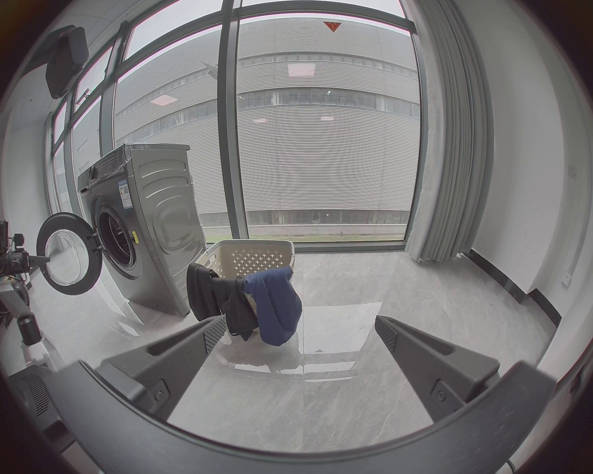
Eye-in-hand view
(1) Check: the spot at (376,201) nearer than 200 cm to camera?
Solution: yep
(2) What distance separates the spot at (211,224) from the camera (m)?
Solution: 1.275
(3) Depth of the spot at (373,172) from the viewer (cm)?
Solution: 110.6
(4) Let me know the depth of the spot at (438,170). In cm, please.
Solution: 78.7
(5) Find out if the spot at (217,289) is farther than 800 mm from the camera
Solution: nope
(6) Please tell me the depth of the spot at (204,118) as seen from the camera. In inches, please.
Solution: 35.6
